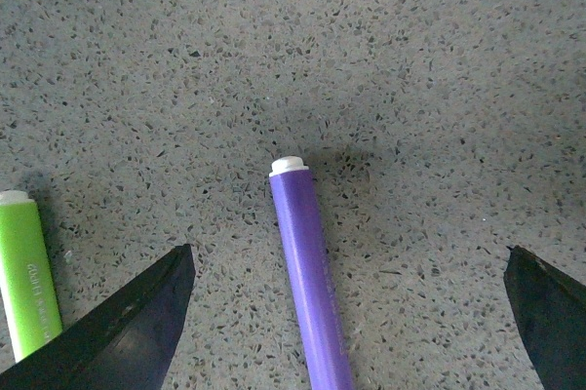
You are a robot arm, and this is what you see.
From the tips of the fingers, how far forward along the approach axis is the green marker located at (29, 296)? Around 0.9 in to go.
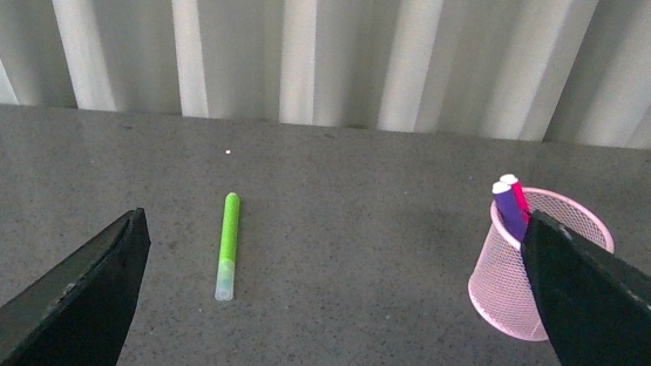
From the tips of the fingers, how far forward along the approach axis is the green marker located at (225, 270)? Around 9.2 in to go.
